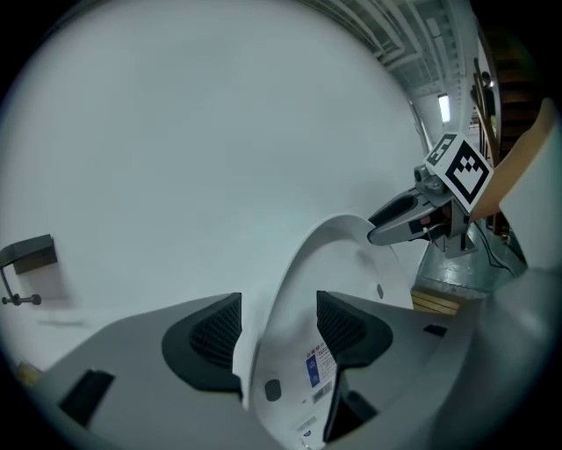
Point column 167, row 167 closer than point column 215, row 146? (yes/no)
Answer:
Yes
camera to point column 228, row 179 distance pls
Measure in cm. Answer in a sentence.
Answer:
From the lens, point column 228, row 179 is about 18.4 centimeters away.
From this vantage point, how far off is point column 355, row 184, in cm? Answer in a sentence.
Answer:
The distance from the camera to point column 355, row 184 is 31.1 centimeters.
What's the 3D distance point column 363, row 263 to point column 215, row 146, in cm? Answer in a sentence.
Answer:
Point column 215, row 146 lies at a distance from point column 363, row 263 of about 27.8 centimeters.
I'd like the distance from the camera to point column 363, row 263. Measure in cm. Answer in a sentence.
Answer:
Measured from the camera, point column 363, row 263 is 17.1 centimeters away.
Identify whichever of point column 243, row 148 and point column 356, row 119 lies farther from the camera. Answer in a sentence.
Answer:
Checking point column 243, row 148 against point column 356, row 119, the farther from the camera turns out to be point column 356, row 119.
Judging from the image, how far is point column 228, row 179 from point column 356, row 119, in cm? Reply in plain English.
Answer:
Straight-line distance, point column 228, row 179 to point column 356, row 119: 43.5 centimeters.
